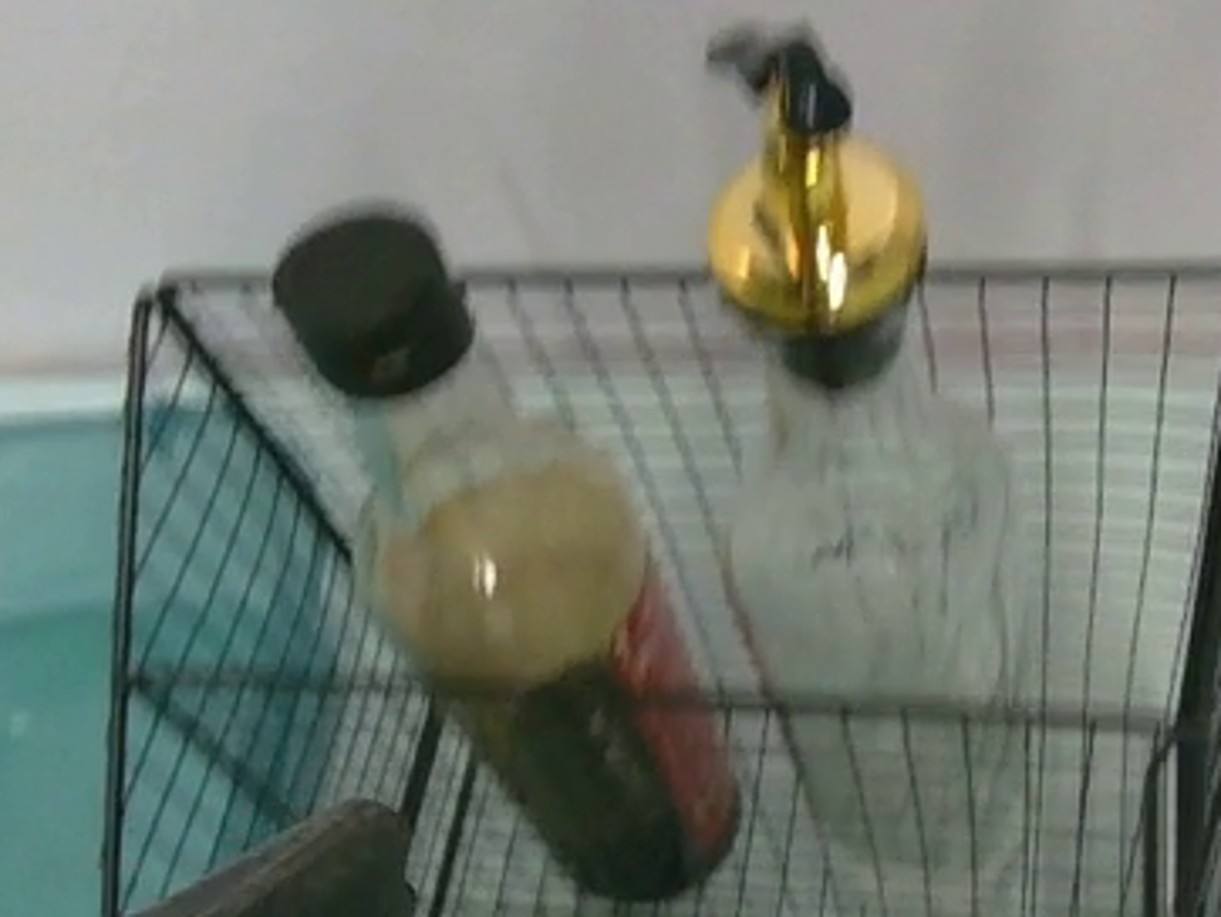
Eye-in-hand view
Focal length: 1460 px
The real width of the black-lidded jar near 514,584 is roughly 6.0 centimetres.
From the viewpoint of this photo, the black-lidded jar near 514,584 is 31.3 centimetres away.
